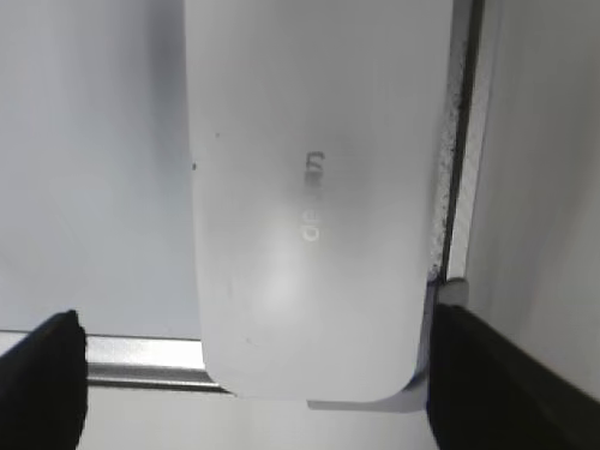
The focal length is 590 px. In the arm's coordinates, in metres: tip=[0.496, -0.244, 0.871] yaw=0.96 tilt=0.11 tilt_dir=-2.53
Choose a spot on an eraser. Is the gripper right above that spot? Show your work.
Eraser: pixel (312, 174)
Where the gripper would land: (270, 242)
Gap right in the picture ≈ 0.012 m
Gap up in the picture ≈ 0.019 m
Picture right, in the arm's axes = (cos(yaw), sin(yaw)) = (cos(0.96), sin(0.96)) = (0.574, 0.819)
Picture up, in the arm's axes = (-sin(yaw), cos(yaw)) = (-0.819, 0.574)
Move = gap right × picture right + gap up × picture up = 0.012 × (0.574, 0.819) + 0.019 × (-0.819, 0.574) = (-0.009, 0.021) m
Goal = tip + move = (0.496, -0.244) + (-0.009, 0.021) = (0.487, -0.223) m
Length of the move = √((-0.009)² + 0.021²) = 0.023 m
Lined up (within 0.02 m)? 0.023 ≥ 0.02, so no
